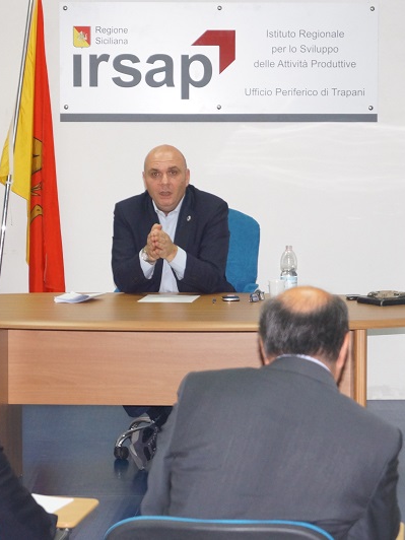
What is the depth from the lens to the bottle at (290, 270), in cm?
722.4
